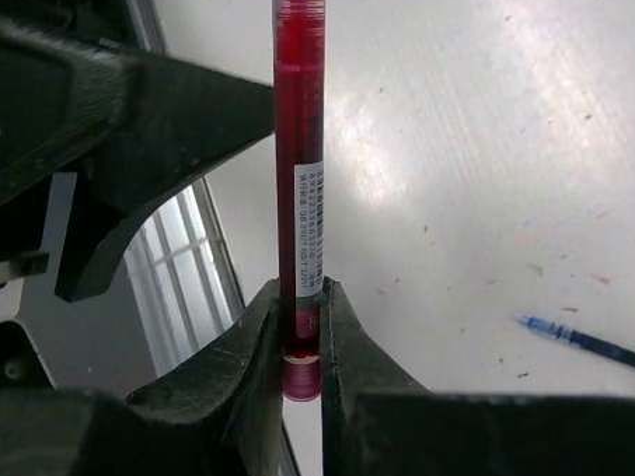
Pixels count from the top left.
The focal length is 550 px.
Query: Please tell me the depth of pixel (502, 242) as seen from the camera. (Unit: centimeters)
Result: 36.5
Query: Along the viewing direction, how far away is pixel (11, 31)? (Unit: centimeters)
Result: 10.9
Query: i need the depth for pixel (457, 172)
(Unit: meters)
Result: 0.380
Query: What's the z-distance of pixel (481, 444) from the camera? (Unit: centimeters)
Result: 3.3
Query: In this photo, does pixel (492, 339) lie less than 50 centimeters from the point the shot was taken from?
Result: yes
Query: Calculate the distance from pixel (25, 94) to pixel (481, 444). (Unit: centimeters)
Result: 11.0
